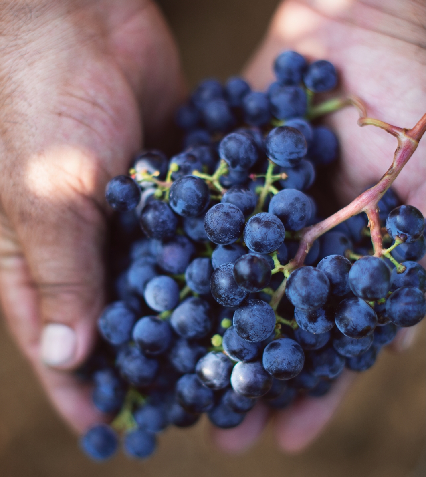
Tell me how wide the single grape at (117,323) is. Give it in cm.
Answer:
1.4
